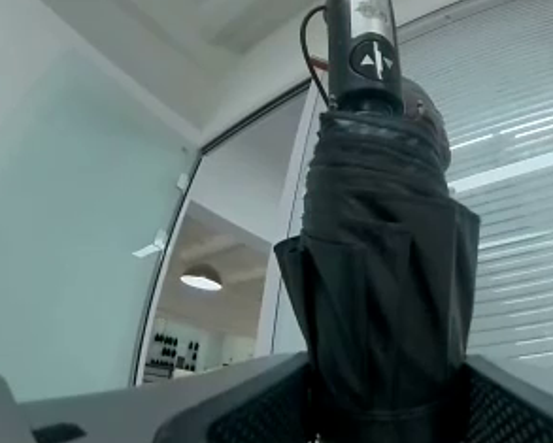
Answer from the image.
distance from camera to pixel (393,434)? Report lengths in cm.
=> Somewhere near 7.7 centimetres.
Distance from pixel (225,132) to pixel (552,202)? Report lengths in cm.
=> Roughly 152.1 centimetres in a straight line.
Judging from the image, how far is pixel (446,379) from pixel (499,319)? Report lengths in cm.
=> About 36.3 centimetres.
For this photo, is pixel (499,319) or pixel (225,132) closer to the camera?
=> Pretty sure it's pixel (499,319).
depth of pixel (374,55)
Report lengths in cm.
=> 10.8 centimetres or so.
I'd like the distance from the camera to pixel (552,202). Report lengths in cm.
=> It's roughly 30.9 centimetres from the lens.
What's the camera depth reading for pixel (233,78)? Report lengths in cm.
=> Roughly 200.4 centimetres from the viewpoint.
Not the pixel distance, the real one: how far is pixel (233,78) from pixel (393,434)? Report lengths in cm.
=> It comes to 224.3 centimetres.
